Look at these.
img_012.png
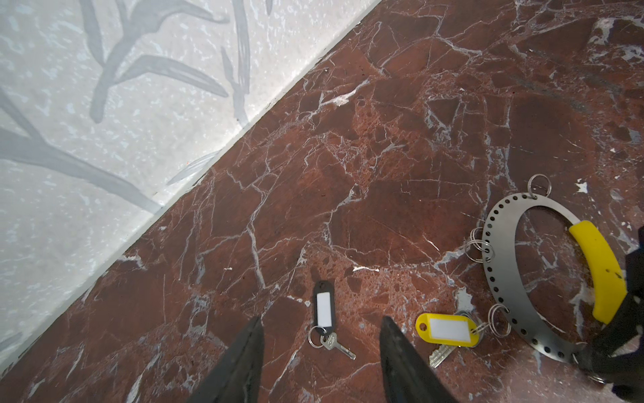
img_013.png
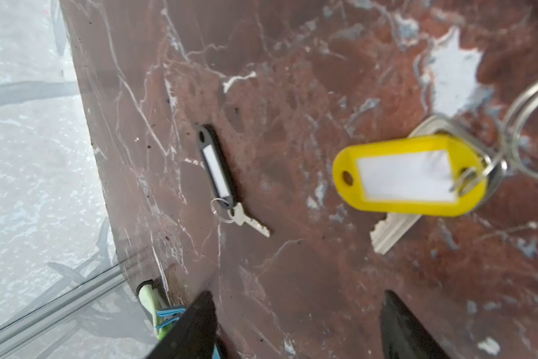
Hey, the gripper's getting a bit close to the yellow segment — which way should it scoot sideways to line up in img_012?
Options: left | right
right

